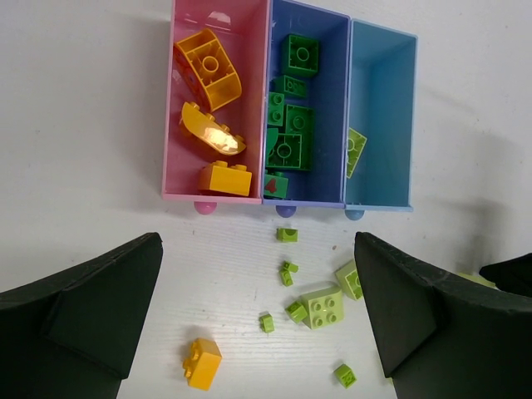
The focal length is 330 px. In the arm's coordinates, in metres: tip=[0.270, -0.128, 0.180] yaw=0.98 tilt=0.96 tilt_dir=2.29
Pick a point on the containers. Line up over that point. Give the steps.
Containers: pixel (216, 198)
Going straight down, the gripper lands at: (201, 226)
Offset right in the image ≈ 0.000 m
Offset up in the image ≈ 0.024 m
Image right, in the arm's axes = (cos(yaw), sin(yaw)) = (cos(0.98), sin(0.98)) = (0.557, 0.830)
Image up, in the arm's axes = (-sin(yaw), cos(yaw)) = (-0.830, 0.557)
Move = offset right × image right + offset up × image up = 0.000 × (0.557, 0.830) + 0.024 × (-0.830, 0.557) = (-0.020, 0.013) m
Target = tip + move = (0.270, -0.128) + (-0.020, 0.013) = (0.250, -0.115) m
Distance to move = √((-0.020)² + 0.013²) = 0.024 m
Lined up already (within 0.02 m)? 0.024 ≥ 0.02, so no
